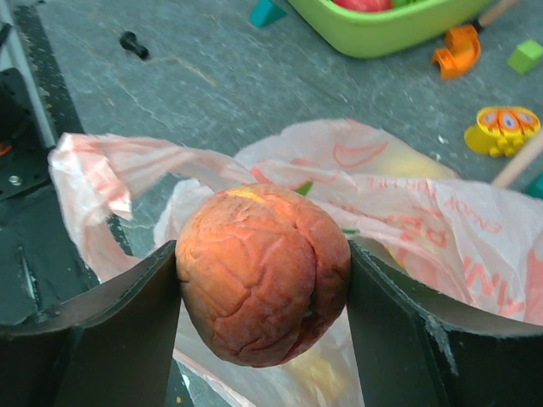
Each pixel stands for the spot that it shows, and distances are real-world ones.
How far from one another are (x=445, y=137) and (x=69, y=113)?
1.466 feet

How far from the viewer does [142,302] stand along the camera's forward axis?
0.308 feet

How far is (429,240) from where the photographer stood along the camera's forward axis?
234mm

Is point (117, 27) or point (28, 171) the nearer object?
point (28, 171)

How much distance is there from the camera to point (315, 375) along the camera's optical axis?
0.283 m

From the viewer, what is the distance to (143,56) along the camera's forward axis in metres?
0.488

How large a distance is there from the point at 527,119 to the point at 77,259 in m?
0.478

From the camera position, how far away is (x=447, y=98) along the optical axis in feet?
1.445

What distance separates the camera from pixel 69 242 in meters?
0.369

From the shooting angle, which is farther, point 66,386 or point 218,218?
point 218,218

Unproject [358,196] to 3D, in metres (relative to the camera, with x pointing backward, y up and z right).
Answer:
(-0.252, 0.005, 0.059)

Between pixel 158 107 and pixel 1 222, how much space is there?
0.210m

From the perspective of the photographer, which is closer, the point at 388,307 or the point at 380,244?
the point at 388,307

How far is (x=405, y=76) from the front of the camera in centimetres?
45.9

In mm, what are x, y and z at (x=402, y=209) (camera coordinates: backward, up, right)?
(-239, -4, 85)

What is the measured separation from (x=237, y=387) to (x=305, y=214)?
0.197 m

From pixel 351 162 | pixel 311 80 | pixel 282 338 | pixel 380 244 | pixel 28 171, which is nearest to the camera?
pixel 282 338

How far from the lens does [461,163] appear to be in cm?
39.9

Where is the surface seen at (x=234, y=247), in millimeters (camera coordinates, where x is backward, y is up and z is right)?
(-108, -13, -11)

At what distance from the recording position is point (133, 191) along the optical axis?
0.157 metres

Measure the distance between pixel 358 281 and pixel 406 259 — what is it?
120 millimetres

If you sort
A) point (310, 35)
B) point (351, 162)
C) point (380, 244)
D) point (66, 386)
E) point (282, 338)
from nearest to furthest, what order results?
point (66, 386) → point (282, 338) → point (380, 244) → point (351, 162) → point (310, 35)

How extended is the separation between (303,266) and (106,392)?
0.059 m
